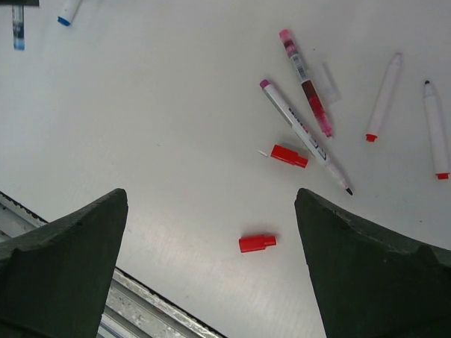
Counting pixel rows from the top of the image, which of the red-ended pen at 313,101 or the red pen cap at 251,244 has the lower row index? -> the red-ended pen
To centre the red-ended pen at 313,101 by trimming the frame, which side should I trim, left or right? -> left
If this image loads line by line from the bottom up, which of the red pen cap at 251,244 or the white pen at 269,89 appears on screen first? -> the red pen cap
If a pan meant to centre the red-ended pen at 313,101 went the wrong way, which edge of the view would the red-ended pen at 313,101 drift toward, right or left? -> right
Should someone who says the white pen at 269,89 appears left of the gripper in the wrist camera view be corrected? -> yes
